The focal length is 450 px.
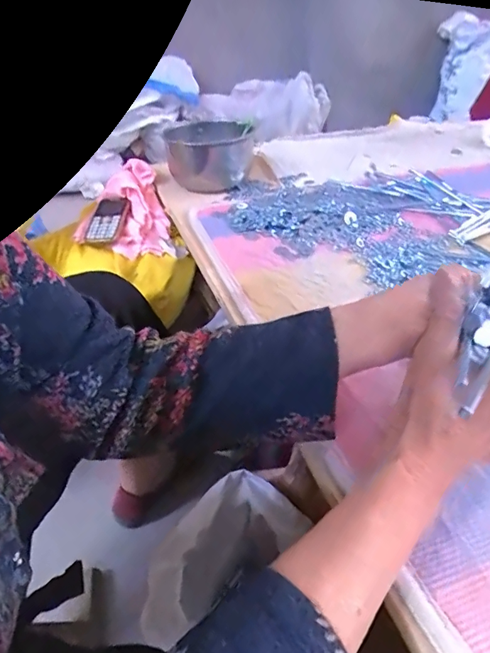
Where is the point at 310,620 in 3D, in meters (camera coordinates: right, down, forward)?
(0.032, 0.144, 0.221)

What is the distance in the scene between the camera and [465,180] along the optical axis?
3.032 ft

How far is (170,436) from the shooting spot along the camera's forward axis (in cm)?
33.4

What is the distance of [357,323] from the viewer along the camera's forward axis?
343 mm

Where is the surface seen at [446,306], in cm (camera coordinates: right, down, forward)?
(12.8, -1.3, 28.6)

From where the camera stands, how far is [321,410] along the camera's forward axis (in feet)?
1.070

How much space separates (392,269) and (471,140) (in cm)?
57.7

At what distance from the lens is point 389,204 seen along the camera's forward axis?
2.335ft

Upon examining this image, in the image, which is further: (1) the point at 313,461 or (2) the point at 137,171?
(2) the point at 137,171

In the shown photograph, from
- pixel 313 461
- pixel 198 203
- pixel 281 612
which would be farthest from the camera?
pixel 198 203

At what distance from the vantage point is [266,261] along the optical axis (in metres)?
0.590

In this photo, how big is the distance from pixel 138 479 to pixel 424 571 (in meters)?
0.606

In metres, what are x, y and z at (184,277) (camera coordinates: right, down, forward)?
(-0.103, -0.084, 0.768)

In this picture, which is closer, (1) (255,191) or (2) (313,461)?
(2) (313,461)

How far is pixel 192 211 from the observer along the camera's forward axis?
2.383 feet

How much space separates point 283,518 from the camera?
643 millimetres

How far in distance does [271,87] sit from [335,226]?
1.805 m

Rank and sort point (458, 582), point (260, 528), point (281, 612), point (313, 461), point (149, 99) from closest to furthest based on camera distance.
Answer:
1. point (281, 612)
2. point (458, 582)
3. point (313, 461)
4. point (260, 528)
5. point (149, 99)

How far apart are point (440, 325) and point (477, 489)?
133 mm

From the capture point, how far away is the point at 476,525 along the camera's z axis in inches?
12.21

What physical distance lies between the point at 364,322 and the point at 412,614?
18.9 cm

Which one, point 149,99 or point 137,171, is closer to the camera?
point 137,171

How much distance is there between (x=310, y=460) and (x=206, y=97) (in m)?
2.420
